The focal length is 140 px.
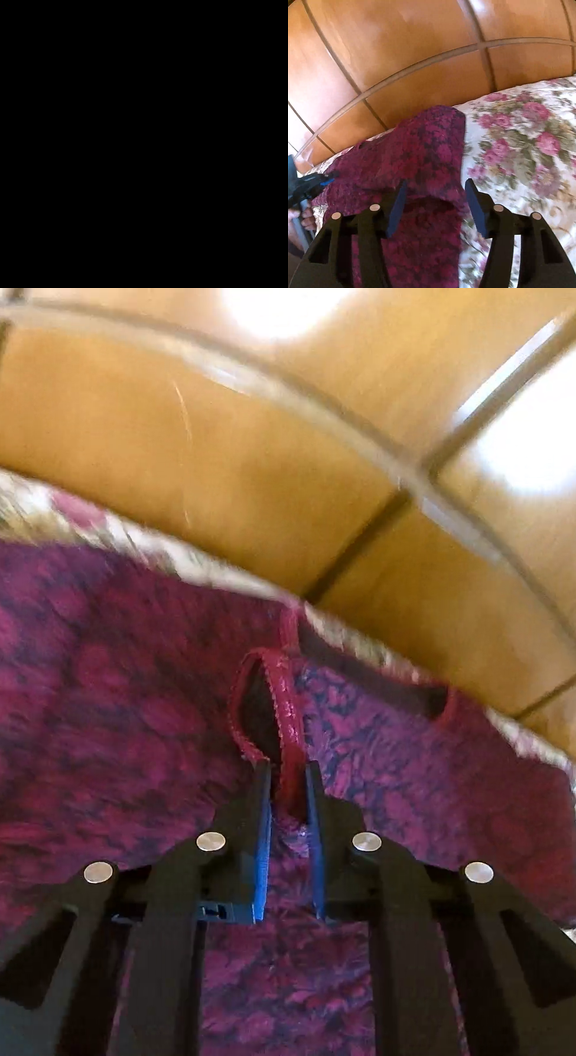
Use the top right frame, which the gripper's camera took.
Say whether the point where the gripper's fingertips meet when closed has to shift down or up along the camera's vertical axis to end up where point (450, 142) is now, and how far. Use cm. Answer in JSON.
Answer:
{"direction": "up", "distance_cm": 4.2}

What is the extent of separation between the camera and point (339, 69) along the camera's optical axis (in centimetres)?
30.1

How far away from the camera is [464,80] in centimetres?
35.4

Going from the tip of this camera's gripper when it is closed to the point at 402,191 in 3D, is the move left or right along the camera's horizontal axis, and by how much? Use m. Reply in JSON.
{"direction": "left", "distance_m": 0.029}

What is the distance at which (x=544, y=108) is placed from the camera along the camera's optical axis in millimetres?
240

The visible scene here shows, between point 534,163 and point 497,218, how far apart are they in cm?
18.6

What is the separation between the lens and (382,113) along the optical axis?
42.5 cm

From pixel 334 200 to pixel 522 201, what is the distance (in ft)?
1.482

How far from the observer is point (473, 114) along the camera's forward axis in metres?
0.327

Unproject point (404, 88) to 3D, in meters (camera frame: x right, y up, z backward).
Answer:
(-0.081, 0.163, -0.371)

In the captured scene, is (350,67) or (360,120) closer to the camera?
(350,67)

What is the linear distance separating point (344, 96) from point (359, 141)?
0.204m

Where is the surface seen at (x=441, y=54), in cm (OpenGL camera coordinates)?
(2.3, 23.7, -30.1)

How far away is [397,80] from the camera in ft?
1.158

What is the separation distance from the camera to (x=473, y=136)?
27.9cm

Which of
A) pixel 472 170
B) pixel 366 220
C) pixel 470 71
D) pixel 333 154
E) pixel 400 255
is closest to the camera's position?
pixel 366 220

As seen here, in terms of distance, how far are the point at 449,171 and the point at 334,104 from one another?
462 mm

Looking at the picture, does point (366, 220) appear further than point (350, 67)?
No

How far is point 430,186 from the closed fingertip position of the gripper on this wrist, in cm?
6.8

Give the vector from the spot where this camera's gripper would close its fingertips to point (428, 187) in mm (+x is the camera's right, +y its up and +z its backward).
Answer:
(-9, -24, -64)

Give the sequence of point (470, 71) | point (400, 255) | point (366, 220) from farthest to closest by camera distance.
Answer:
point (470, 71), point (400, 255), point (366, 220)

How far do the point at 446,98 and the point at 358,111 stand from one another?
299 millimetres

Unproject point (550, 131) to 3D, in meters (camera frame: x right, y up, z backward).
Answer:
(0.248, 0.028, -0.204)

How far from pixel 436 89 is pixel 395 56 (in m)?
0.155

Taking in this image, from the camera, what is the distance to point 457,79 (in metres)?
0.353

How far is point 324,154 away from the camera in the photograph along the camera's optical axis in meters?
0.579

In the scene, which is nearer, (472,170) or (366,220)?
(366,220)
